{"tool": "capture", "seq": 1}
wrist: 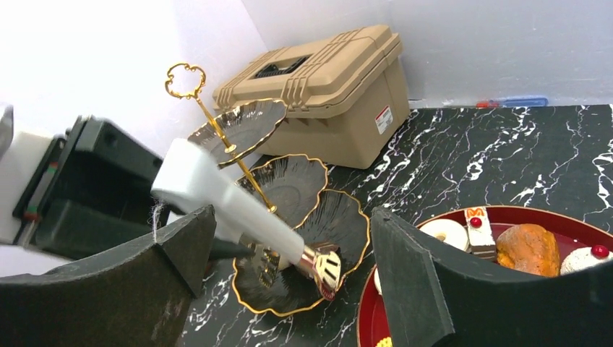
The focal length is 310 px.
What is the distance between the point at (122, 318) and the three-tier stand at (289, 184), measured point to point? Approximately 423 millimetres
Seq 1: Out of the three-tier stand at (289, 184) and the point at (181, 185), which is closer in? The point at (181, 185)
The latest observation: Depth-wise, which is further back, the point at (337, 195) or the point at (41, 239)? The point at (337, 195)
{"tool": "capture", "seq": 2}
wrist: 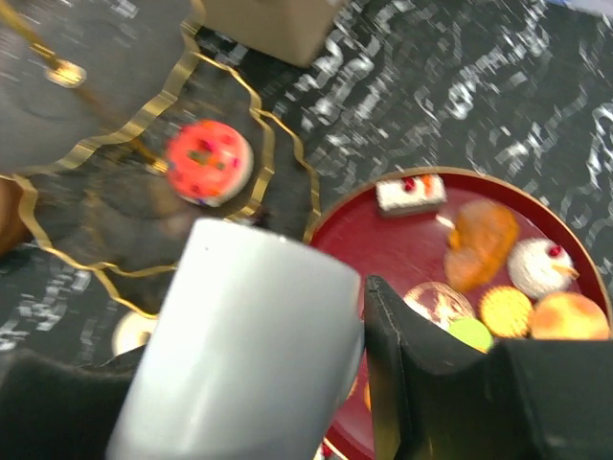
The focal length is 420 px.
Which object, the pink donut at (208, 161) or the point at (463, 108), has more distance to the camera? The point at (463, 108)
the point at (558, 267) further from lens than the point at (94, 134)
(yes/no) Yes
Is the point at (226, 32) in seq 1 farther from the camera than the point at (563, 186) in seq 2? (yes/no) Yes
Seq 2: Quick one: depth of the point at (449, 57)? Approximately 492 millimetres
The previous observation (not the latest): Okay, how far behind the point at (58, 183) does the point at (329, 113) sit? Approximately 368 millimetres
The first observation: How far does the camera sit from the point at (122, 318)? Approximately 74 millimetres
